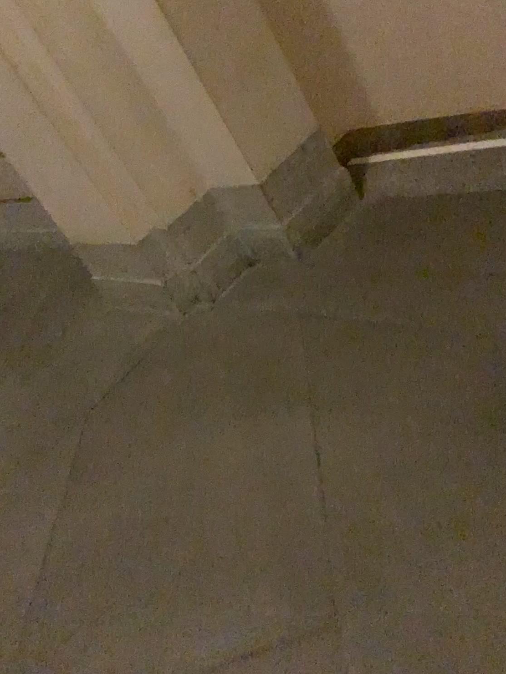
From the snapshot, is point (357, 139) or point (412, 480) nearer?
point (412, 480)

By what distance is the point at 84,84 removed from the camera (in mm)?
2379

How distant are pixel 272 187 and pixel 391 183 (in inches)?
20.0

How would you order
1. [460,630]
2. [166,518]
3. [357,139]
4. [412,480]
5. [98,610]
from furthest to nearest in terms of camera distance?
[357,139] > [166,518] > [98,610] > [412,480] > [460,630]

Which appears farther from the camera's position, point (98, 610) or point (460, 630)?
point (98, 610)

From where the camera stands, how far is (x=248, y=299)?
2.61 m

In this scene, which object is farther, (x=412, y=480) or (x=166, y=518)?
(x=166, y=518)

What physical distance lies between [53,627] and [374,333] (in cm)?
112

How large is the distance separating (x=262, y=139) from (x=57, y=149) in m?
0.72

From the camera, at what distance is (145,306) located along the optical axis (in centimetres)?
305

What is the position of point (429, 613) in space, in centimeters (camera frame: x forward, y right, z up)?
(131, 32, -49)

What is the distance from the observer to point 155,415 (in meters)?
2.31

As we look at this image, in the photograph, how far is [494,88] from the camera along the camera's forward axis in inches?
151

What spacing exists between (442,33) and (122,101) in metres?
1.89

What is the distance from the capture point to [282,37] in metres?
2.90

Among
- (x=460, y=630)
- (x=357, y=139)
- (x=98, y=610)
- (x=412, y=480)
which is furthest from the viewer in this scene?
(x=357, y=139)

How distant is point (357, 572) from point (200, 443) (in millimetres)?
729

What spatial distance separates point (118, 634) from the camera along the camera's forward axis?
1.66 meters

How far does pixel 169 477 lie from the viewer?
201cm

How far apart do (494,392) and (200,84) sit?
1378 millimetres

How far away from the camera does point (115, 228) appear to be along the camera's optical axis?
8.75 ft

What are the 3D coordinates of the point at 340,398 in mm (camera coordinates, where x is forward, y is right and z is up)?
(1906, 230, -162)

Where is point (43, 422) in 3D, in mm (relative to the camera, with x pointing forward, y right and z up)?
(2686, -768, -313)
